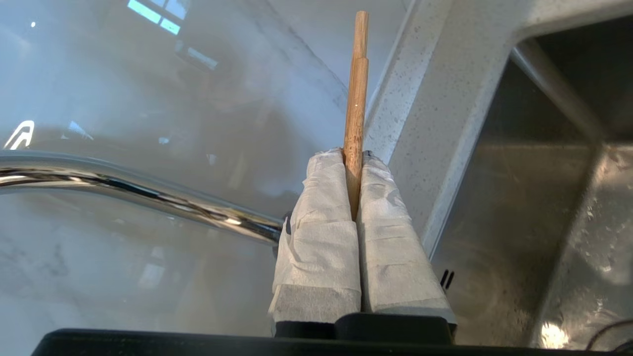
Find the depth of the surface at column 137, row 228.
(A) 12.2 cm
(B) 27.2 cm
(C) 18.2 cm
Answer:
B
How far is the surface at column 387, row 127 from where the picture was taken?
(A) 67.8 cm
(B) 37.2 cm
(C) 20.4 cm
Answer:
B
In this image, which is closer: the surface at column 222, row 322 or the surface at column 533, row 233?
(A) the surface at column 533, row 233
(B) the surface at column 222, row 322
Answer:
B
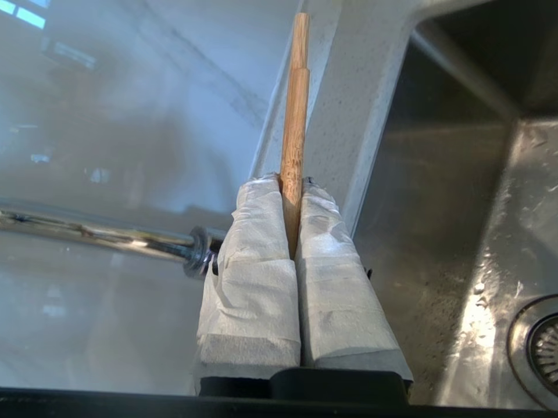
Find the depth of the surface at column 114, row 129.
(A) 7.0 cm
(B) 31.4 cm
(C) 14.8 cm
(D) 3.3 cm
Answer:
B
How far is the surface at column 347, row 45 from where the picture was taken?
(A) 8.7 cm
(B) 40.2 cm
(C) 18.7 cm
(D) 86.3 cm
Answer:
B
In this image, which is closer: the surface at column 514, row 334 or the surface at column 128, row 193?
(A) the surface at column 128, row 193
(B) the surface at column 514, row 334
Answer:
A
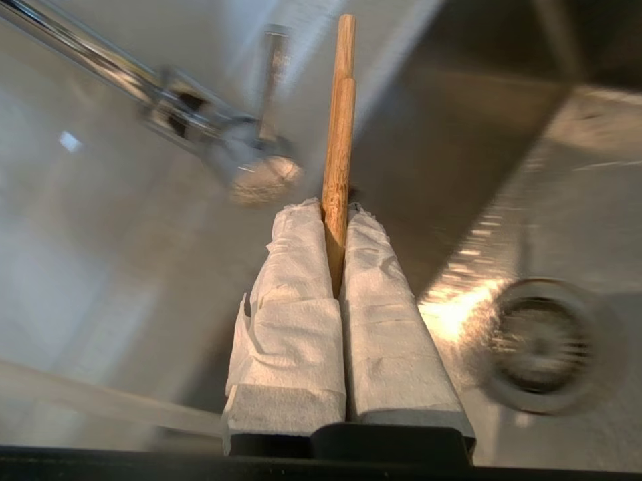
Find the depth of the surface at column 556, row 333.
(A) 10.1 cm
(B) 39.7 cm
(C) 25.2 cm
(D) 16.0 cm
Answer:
B
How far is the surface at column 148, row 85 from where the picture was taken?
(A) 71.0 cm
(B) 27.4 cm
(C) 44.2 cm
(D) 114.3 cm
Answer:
B
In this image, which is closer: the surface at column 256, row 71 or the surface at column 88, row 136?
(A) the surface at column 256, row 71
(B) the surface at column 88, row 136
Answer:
B
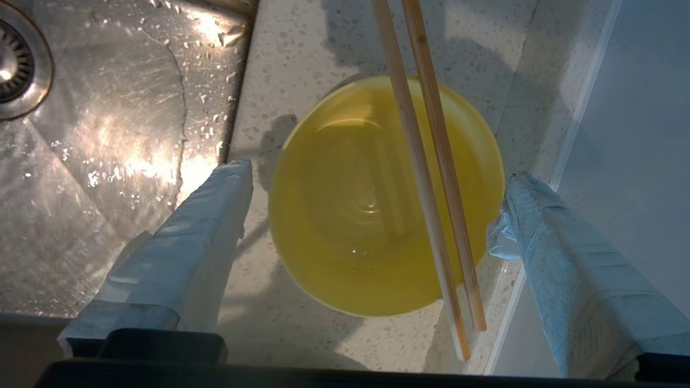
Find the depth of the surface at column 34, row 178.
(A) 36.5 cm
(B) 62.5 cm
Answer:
A
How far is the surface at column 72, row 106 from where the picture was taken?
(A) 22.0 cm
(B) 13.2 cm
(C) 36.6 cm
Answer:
C
